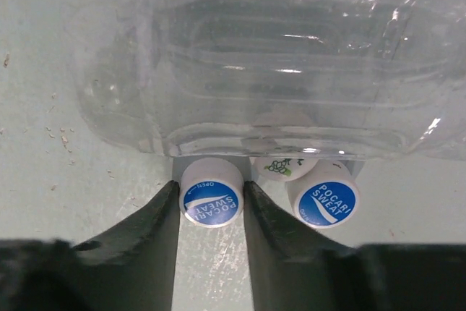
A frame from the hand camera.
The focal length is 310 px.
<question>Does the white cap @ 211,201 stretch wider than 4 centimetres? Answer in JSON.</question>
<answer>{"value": false}</answer>
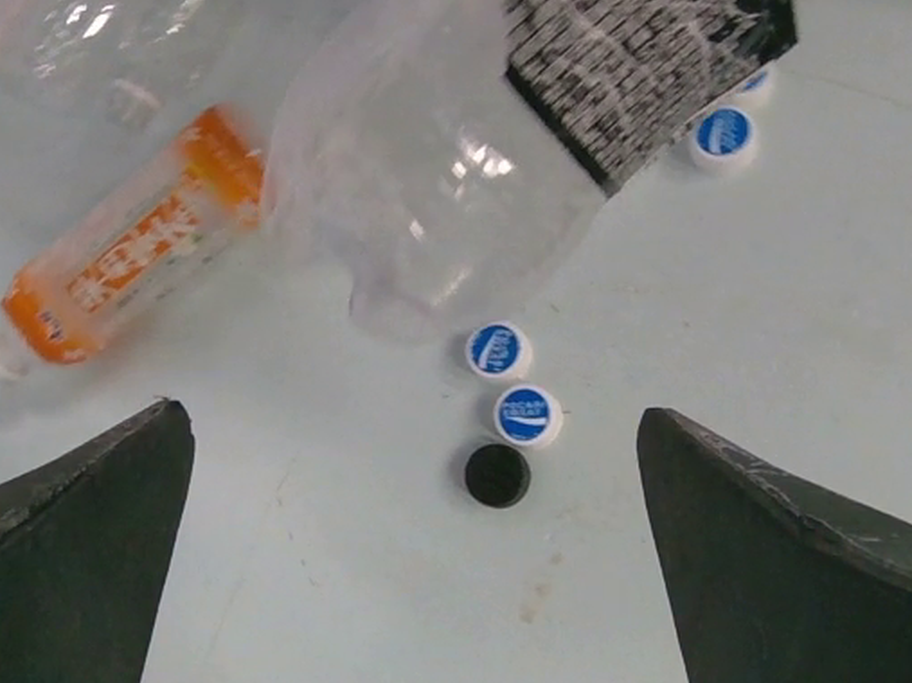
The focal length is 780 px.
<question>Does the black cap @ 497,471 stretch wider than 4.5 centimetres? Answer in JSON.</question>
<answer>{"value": false}</answer>
